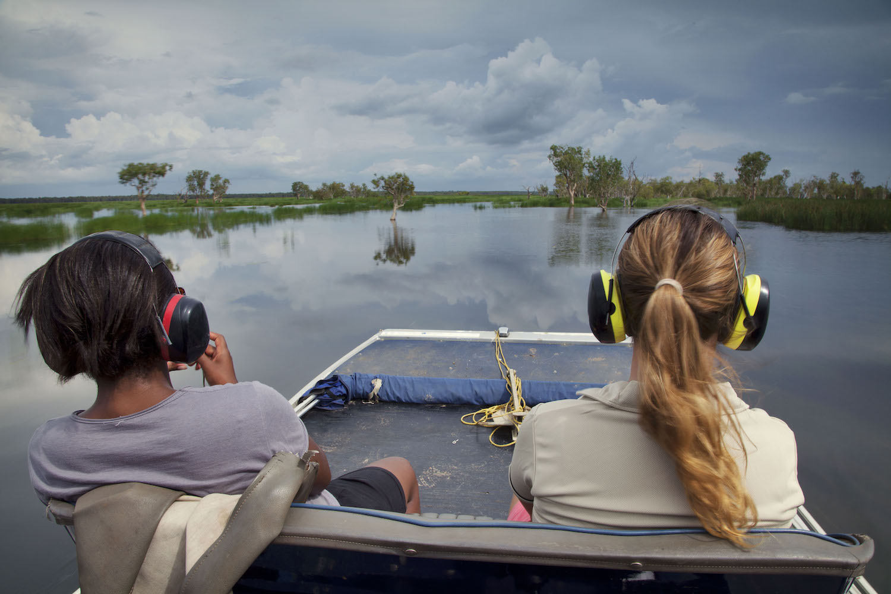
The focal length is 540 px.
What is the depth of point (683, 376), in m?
0.722
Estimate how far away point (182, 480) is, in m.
0.816
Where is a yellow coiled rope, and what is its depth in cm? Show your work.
Position in the image: (504, 410)
Opposite edges: (495, 445), (497, 332)
Apparent size = sqrt((497 - 495)^2 + (445 - 332)^2) = 113 px
Physical size: about 40.0 cm
Distance from the camera = focal length * physical size / apparent size = 540 * 40.0 / 113 = 191.2 cm
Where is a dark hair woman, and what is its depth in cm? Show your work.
Position in the image: (140, 399)
Opposite edges: (19, 292), (418, 509)
Apparent size = sqrt((418 - 19)^2 + (509 - 292)^2) = 454 px
Physical size: about 69.3 cm
Distance from the camera = focal length * physical size / apparent size = 540 * 69.3 / 454 = 82.4 cm
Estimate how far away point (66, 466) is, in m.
0.789
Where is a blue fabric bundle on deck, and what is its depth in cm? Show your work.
Position in the image: (436, 389)
Opposite edges: (303, 394), (600, 386)
Apparent size = sqrt((600 - 303)^2 + (394 - 386)^2) = 297 px
Physical size: about 112.5 cm
Distance from the camera = focal length * physical size / apparent size = 540 * 112.5 / 297 = 204.5 cm
